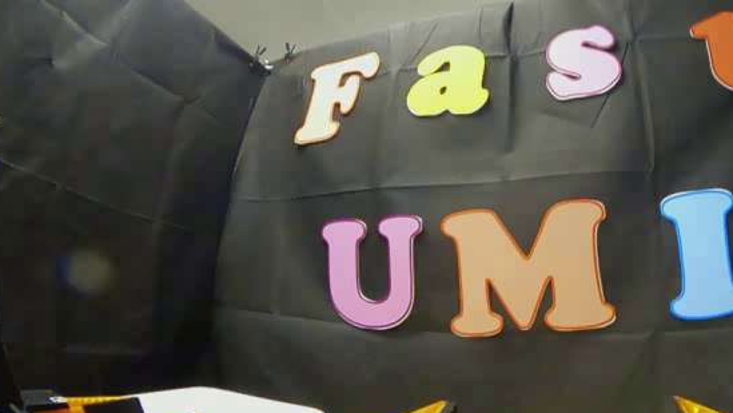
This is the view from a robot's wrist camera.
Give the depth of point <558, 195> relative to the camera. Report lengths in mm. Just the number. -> 853
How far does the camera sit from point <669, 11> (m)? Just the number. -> 0.905
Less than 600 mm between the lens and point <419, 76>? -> nope
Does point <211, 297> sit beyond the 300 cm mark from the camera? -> nope
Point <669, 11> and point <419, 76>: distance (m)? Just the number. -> 0.748
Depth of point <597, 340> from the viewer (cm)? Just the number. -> 70.5
